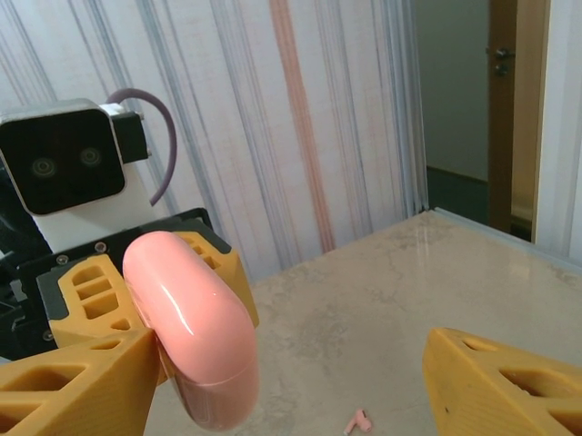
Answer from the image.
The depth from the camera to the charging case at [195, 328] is 3.3 inches.
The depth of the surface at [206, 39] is 24.4 inches.
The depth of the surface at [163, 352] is 3.7 inches.
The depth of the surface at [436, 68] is 107.8 inches.
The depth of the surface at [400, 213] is 34.8 inches.
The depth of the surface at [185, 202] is 27.2 inches.
